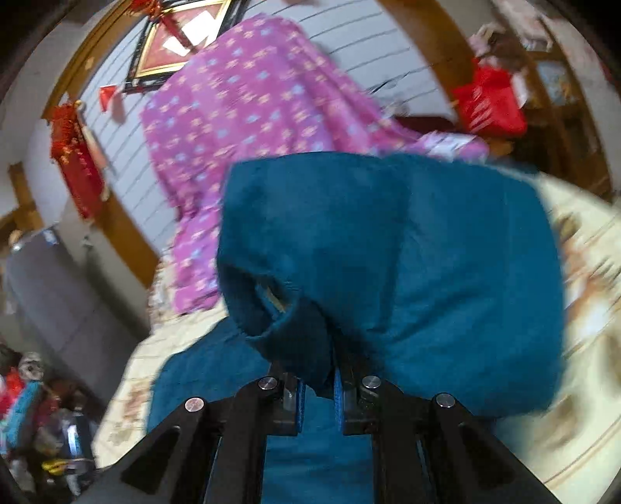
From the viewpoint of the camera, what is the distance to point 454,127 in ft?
2.719

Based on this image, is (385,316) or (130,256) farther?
(130,256)

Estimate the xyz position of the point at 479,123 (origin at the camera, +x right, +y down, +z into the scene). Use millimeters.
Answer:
(688, -626, 652)

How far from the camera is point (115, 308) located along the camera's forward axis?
1374 mm

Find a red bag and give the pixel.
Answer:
[489,101]

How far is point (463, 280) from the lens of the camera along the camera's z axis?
0.346 ft

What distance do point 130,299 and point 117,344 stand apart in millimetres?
422

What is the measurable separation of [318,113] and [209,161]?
514mm

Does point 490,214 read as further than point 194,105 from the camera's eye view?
No

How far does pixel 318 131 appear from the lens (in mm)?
810

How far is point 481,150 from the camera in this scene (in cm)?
67.3

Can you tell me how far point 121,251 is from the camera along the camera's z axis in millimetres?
1248

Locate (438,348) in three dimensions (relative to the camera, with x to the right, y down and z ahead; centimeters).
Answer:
(6.5, 3.8, 10.6)

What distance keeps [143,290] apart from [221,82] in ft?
4.663

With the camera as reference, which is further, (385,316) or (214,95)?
(214,95)

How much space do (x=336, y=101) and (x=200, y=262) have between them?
785 millimetres

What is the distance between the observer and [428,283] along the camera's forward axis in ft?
0.361

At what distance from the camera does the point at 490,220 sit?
104mm
